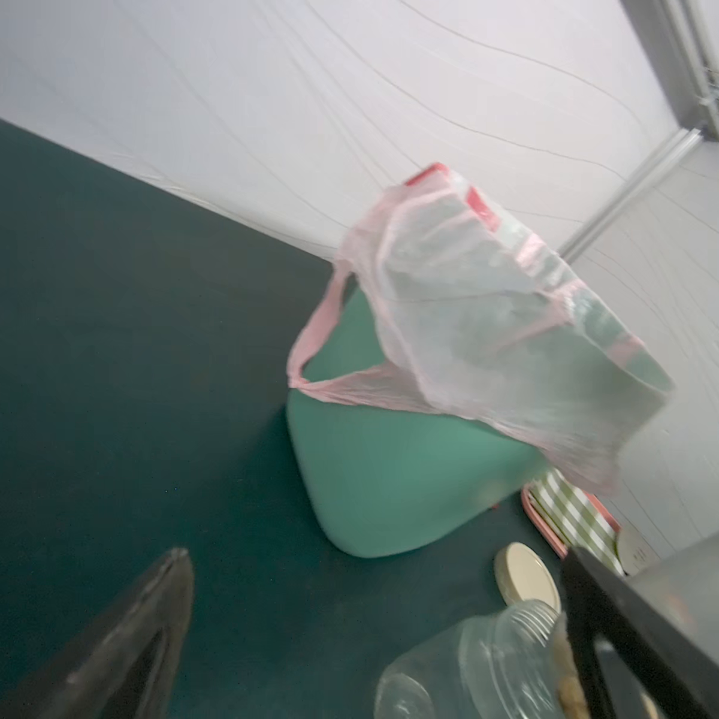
How far laterally do the gripper fingers have to travel to be aligned with the beige lid near (523,577)? Round it.
=> Something like 16 centimeters to the right.
Forward gap along the gripper's axis between gripper tips and the beige lid near (523,577)? Round it.
=> That'd be 22 centimeters.
Would you say the end effector should go up or down, in its camera view, to point directly at the beige lid near (523,577)?
=> Shift down.
